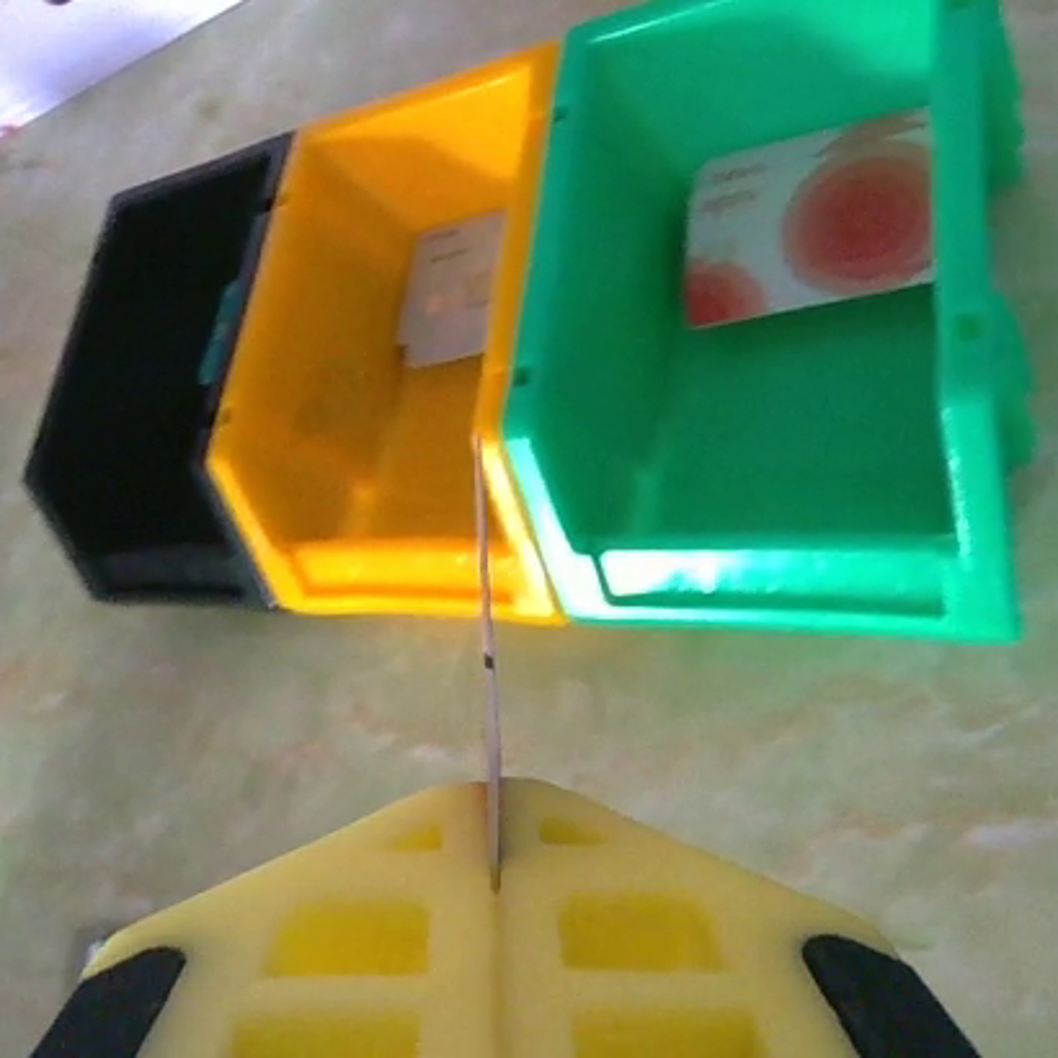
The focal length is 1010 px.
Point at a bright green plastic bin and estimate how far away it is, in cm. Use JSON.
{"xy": [785, 470], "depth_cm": 30.1}
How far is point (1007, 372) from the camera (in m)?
0.222
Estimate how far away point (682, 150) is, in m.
0.344
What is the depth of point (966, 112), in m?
0.233
